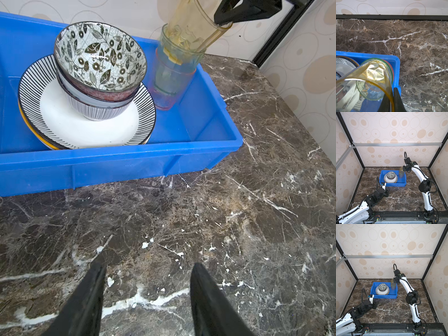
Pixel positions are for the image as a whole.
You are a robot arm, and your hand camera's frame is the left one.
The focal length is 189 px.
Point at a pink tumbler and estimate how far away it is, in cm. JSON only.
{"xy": [166, 93], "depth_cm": 37.2}
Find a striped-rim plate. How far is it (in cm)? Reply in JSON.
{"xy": [84, 125], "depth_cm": 30.0}
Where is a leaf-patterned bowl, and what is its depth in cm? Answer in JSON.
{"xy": [101, 55], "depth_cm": 29.1}
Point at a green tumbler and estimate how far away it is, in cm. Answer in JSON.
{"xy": [182, 55], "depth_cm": 31.5}
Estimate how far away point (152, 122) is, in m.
0.309
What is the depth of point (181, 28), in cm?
29.3
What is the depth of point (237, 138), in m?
0.296
